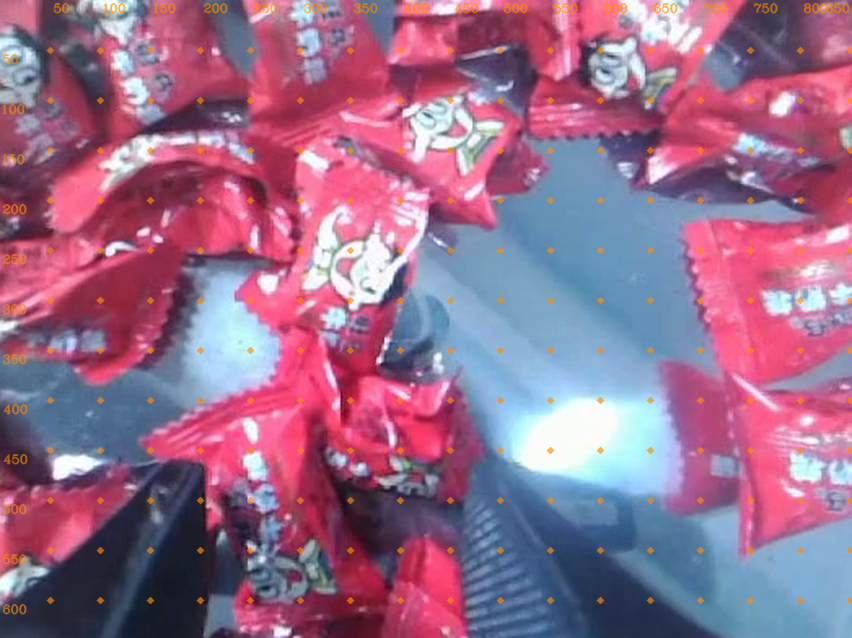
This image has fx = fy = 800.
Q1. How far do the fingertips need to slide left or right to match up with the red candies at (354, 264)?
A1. Something like 0.1 inches to the right.

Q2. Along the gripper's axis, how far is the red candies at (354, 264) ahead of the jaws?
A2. Estimated 0.8 inches.

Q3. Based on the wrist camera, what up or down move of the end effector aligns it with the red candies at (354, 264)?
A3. Estimate: 1.3 inches up.

